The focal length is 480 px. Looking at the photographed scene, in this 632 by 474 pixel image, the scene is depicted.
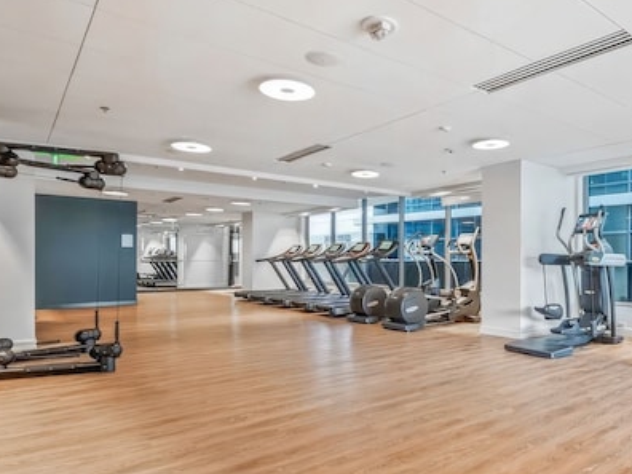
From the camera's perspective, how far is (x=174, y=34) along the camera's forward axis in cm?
315

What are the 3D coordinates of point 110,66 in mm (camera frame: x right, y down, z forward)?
(-1547, -1311, 3746)

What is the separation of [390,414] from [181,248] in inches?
615

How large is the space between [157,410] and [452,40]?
3457mm

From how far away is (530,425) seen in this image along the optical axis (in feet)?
10.8

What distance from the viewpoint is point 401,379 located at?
4613mm

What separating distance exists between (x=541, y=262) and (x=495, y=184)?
1387 mm

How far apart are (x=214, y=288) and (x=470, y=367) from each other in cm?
1345

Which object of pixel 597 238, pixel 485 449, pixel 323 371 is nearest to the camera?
pixel 485 449

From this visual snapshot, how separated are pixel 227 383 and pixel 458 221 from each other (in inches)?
281

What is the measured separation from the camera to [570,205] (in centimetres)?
755

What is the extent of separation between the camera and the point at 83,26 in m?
3.08

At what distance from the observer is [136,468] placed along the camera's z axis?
286cm

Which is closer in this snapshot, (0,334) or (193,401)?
(193,401)

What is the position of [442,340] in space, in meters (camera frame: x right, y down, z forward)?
(1.81, 1.45, 6.73)

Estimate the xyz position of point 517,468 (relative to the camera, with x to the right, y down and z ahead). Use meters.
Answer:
(1.12, 1.27, 2.64)

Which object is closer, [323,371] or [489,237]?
[323,371]

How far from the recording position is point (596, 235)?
20.3 ft

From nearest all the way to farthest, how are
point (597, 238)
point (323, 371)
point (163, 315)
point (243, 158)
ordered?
point (323, 371), point (597, 238), point (243, 158), point (163, 315)

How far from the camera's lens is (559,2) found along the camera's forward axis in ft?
8.14

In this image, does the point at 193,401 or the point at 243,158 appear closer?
the point at 193,401

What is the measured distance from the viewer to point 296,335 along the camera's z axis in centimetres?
734

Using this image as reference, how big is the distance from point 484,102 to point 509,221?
3.13 meters
